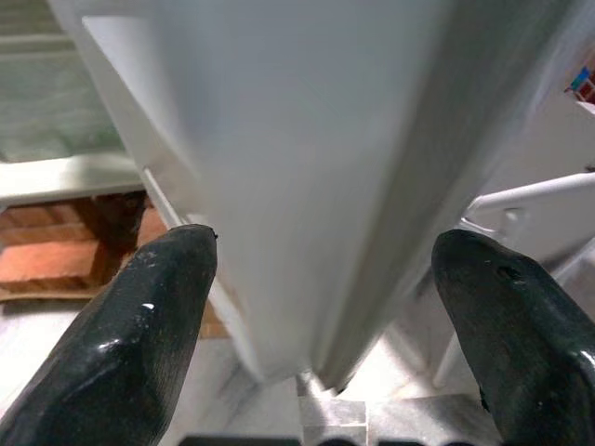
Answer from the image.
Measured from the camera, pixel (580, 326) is 6 centimetres away.
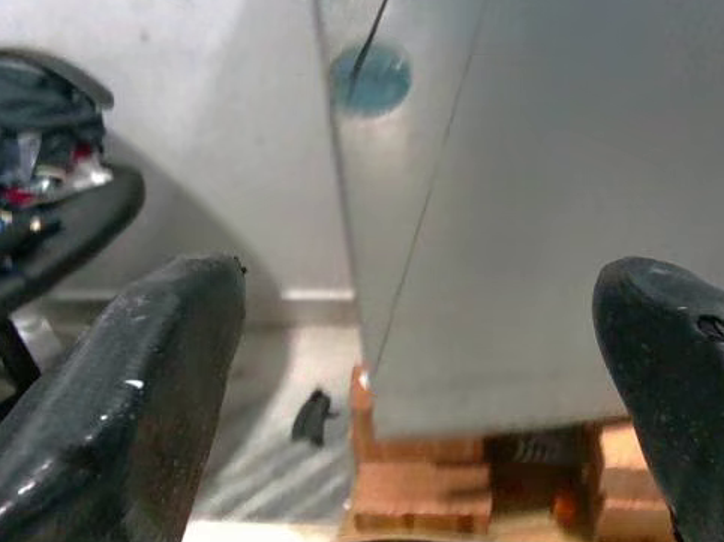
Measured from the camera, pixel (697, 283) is 8 centimetres away.
